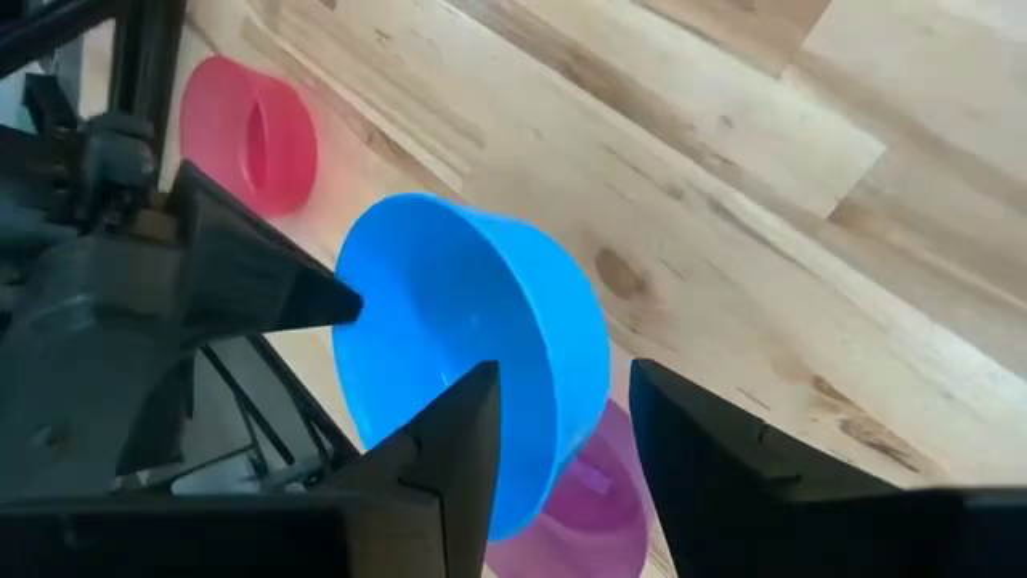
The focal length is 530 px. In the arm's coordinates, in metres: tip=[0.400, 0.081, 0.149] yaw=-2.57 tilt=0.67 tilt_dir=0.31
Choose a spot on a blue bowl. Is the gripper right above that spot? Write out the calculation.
Blue bowl: pixel (472, 286)
Spot straight below the gripper: (761, 278)
Gap right in the picture ≈ -0.082 m
Gap up in the picture ≈ 0.003 m
Picture right, in the arm's axes = (cos(yaw), sin(yaw)) = (cos(-2.57), sin(-2.57)) = (-0.841, -0.541)
Picture up, in the arm's axes = (-sin(yaw), cos(yaw)) = (0.541, -0.841)
Move = gap right × picture right + gap up × picture up = -0.082 × (-0.841, -0.541) + 0.003 × (0.541, -0.841) = (0.071, 0.042) m
Goal = tip + move = (0.400, 0.081) + (0.071, 0.042) = (0.471, 0.123) m
Length of the move = √(0.071² + 0.042²) = 0.082 m
Lined up (within 0.02 m)? 0.082 ≥ 0.02, so no
